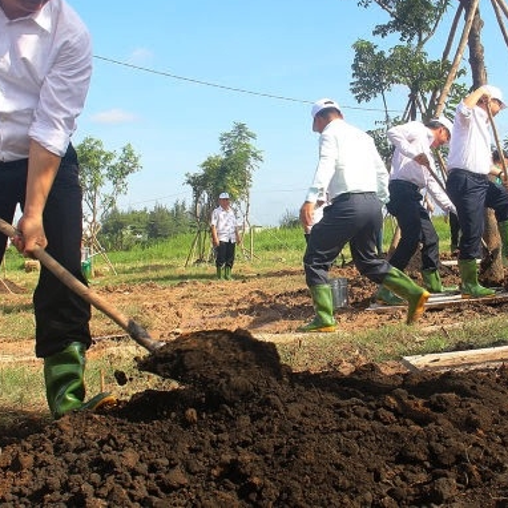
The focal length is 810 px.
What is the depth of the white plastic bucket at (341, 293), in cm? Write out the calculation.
Edge pixels: (338, 277), (342, 309)
True span: about 32.0 cm
Apparent span = sqrt((342 - 338)^2 + (309 - 277)^2) = 32 px
Distance from the camera = focal length * true span / apparent span = 810 * 32.0 / 32 = 810.0 cm
